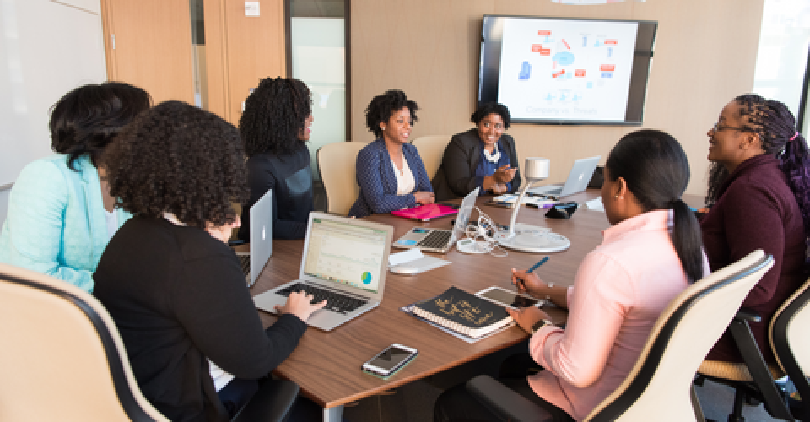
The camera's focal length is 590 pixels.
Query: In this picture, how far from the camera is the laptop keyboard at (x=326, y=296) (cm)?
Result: 151.9
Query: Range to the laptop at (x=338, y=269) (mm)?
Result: 1555
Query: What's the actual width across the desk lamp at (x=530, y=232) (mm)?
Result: 212
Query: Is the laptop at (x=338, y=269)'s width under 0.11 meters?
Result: No
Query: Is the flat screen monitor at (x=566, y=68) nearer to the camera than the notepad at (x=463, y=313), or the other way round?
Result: notepad
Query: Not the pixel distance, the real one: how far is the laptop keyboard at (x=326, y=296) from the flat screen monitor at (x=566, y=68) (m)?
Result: 3.163
